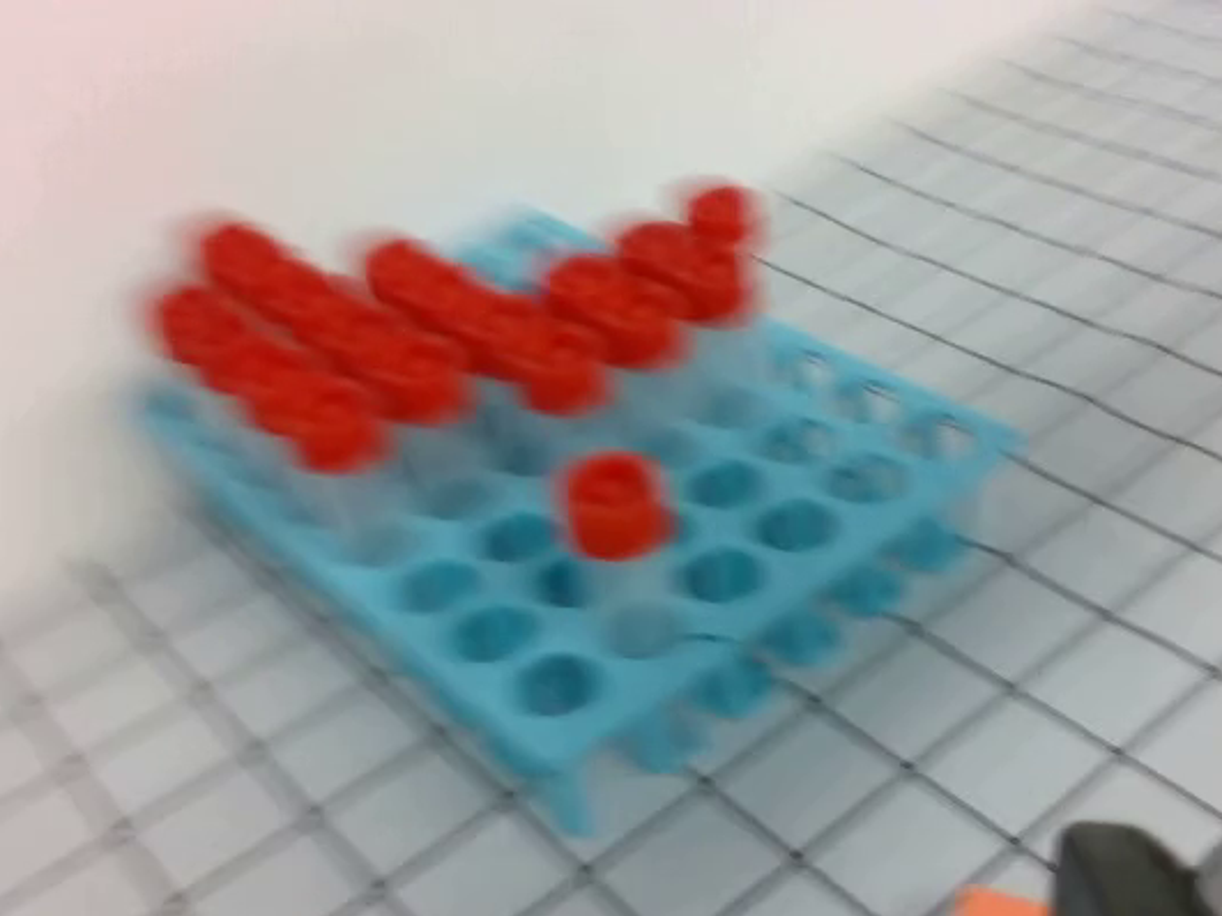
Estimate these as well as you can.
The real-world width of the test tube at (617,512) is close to 2.4 centimetres.
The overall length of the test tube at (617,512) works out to 6.2 centimetres.
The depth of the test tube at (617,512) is 37.2 centimetres.
